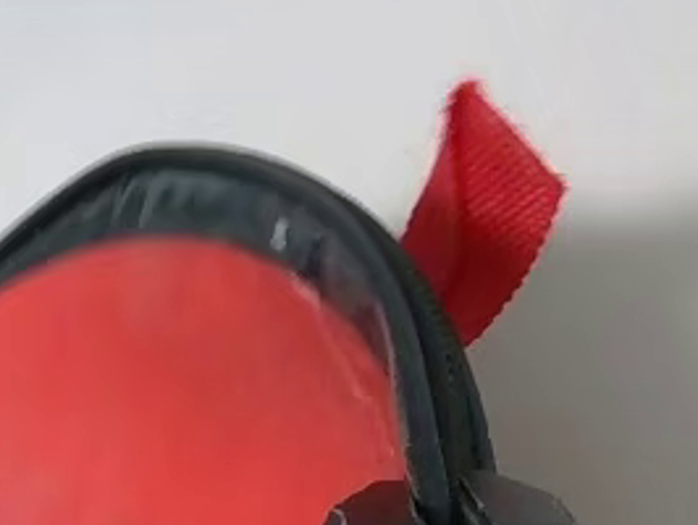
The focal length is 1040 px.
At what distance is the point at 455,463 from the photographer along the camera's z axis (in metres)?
0.088

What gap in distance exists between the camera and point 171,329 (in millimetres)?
141

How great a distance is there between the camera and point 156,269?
0.150 m

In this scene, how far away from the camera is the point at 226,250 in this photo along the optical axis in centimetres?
14.1

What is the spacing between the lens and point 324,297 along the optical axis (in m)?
0.123

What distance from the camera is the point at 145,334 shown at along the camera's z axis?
0.474 ft

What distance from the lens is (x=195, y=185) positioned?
0.152m
